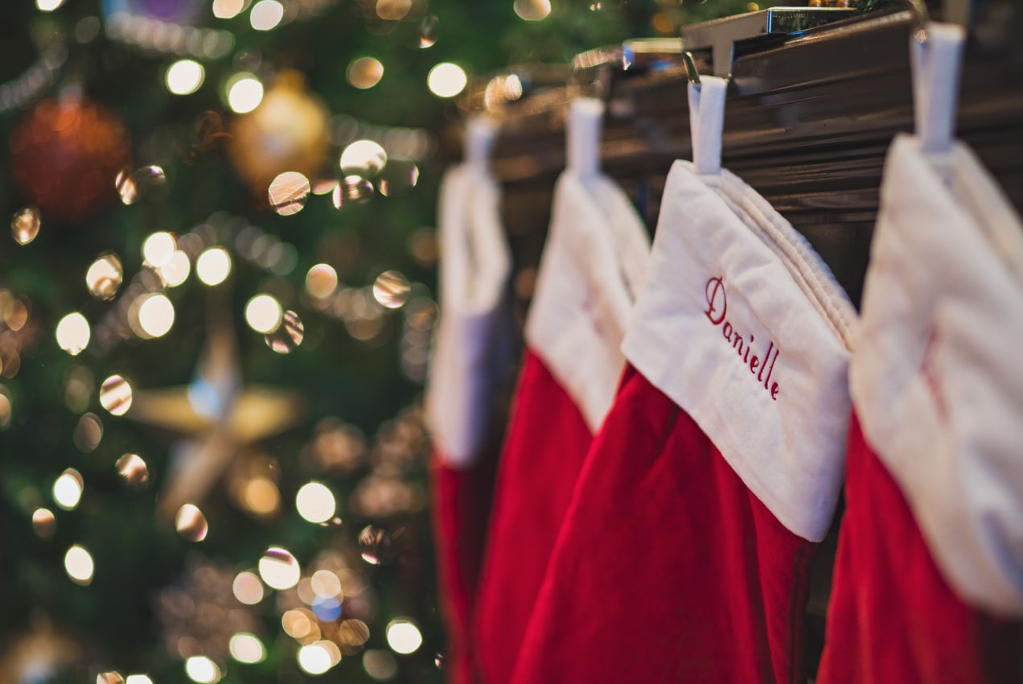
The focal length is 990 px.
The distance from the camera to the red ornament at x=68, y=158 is 77.5 cm.
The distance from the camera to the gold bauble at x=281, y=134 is 71.6 cm.
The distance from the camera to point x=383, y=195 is 76.3 cm.
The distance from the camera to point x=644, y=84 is 47.4 cm.
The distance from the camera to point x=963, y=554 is 31.7 cm.
